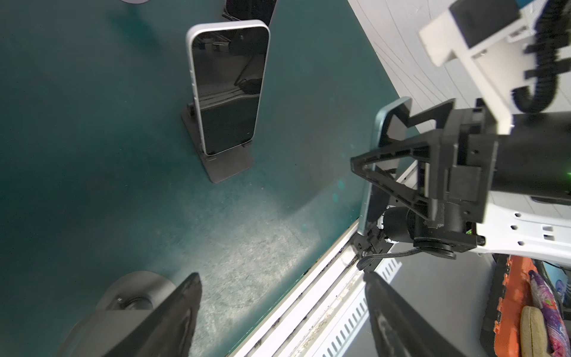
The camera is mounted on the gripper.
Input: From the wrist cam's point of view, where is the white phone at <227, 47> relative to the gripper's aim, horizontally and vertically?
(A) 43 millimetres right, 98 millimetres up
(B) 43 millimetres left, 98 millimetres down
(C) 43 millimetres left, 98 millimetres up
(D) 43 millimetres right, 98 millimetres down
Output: C
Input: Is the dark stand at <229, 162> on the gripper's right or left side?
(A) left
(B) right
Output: A
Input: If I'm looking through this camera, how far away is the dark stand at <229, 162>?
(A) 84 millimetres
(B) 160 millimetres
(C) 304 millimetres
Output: C
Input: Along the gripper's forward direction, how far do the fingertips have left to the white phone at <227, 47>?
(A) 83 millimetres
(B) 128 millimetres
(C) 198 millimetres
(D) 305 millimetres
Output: B
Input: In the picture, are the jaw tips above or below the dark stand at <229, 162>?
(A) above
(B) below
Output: B
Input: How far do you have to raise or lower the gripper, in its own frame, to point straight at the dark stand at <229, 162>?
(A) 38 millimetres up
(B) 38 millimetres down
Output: B
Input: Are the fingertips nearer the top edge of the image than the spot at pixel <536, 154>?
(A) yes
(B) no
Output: B
